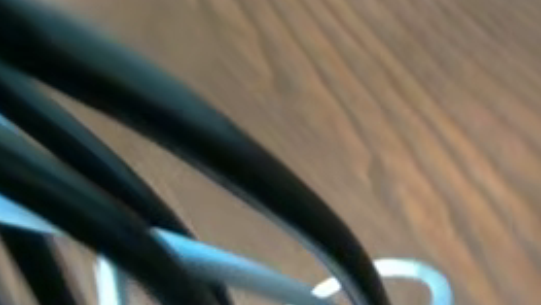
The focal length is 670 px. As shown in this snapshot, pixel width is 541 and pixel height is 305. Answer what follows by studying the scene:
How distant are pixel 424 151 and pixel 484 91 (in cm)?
3.8

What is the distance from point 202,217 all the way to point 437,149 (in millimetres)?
117

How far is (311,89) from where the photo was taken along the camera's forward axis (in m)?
0.346

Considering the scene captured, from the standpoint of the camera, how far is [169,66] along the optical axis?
0.397 metres

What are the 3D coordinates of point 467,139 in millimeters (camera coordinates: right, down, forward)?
(86, -5, 298)

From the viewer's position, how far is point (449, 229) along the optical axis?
279mm

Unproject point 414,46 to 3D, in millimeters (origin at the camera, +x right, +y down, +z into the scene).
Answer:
(70, -51, 335)

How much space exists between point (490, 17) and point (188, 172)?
0.166m

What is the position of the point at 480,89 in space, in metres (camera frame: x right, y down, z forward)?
(0.094, -0.028, 0.308)

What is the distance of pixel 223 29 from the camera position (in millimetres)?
394

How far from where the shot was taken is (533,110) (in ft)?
0.960

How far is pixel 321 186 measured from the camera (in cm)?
31.4

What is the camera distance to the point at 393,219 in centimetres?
29.1

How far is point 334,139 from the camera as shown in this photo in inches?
12.77

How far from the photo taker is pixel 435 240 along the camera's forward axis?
279mm

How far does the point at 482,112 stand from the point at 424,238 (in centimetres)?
6.4

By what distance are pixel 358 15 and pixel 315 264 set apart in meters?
0.139

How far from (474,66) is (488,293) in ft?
0.358
